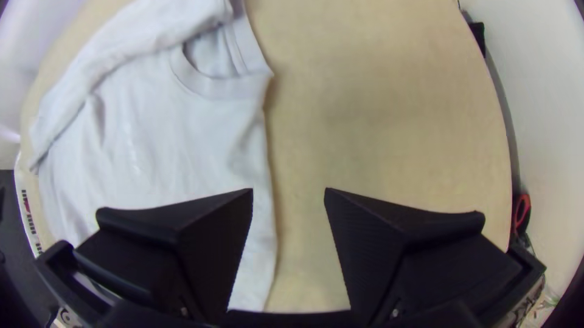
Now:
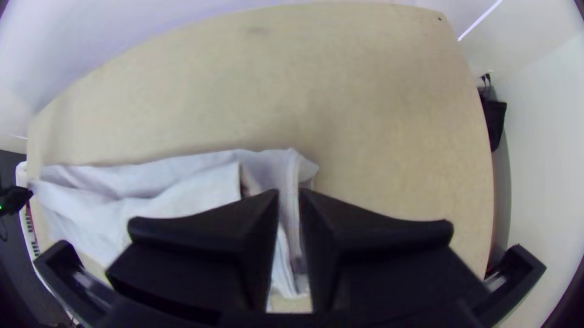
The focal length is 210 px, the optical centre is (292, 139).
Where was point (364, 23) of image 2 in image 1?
out of view
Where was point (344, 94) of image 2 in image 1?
out of view
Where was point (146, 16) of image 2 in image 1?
out of view
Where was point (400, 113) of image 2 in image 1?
out of view
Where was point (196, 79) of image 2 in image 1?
out of view
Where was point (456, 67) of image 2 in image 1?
out of view
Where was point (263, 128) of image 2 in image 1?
out of view
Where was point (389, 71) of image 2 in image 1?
out of view
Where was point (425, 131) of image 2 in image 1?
out of view
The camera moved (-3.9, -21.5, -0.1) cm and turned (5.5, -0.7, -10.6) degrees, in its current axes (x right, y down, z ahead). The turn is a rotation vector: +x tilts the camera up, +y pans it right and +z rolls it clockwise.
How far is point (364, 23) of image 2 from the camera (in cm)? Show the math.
Match in image 1: out of view, so can't triangulate
Estimated depth ≈ 23.1 cm
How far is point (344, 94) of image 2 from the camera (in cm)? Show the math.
Match in image 1: out of view, so can't triangulate
Estimated depth ≈ 21.8 cm
